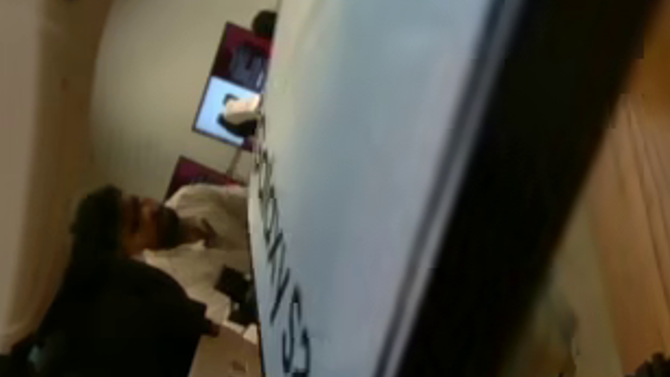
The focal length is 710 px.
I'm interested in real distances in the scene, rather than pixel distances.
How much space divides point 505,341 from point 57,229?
28.2 cm

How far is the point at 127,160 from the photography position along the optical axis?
12.263 feet

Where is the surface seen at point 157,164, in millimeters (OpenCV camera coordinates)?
(-919, -119, 3731)

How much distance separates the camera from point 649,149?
68.3cm

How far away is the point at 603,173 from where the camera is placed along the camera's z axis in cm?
74.3

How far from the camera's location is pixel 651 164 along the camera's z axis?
2.193ft

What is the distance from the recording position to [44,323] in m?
0.318

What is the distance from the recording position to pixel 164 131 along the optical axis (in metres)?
3.718

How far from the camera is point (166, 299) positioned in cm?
35.1

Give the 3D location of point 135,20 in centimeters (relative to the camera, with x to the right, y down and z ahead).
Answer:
(-100.3, -84.3, 367.2)

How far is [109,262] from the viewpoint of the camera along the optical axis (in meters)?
0.353

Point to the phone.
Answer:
[388, 177]

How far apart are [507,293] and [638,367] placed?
56.6 cm
